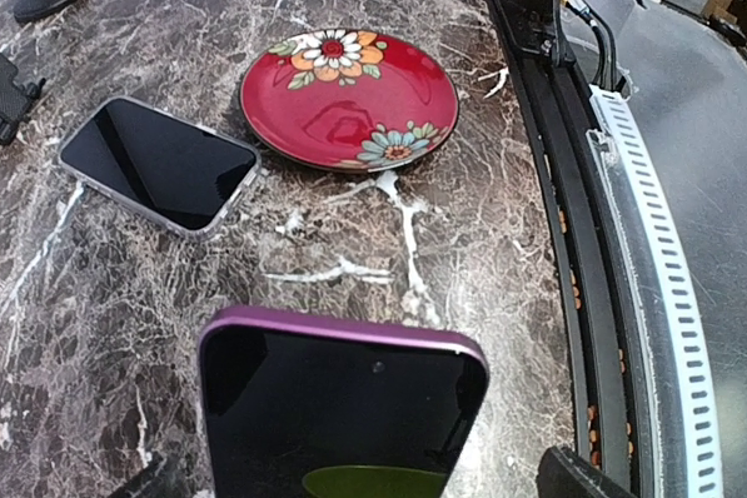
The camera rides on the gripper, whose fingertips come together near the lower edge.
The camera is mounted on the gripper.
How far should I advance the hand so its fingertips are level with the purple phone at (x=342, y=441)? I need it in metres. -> About 0.012m.
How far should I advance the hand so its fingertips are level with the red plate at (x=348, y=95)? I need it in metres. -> About 0.263m.
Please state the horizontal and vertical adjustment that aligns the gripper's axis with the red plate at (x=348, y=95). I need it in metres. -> Left: 0.010m, up: 0.071m.
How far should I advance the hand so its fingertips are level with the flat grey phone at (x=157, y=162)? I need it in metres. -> About 0.198m.
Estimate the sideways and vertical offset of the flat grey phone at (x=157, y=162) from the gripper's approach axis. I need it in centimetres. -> Left: 13.6cm, up: 3.7cm.
